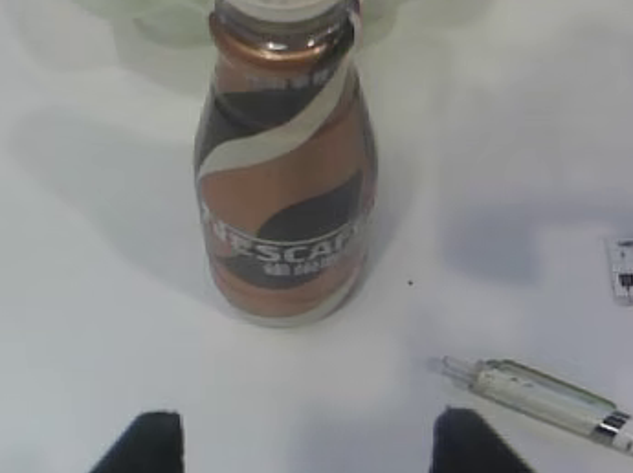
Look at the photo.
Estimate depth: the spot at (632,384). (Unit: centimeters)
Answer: 32.1cm
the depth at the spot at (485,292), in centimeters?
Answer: 33.8cm
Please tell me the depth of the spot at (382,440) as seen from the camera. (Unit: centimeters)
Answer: 30.8cm
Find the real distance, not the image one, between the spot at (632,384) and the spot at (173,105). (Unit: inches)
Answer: 8.3in
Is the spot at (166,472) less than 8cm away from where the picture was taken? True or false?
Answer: False
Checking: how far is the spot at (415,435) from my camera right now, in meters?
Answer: 0.309m
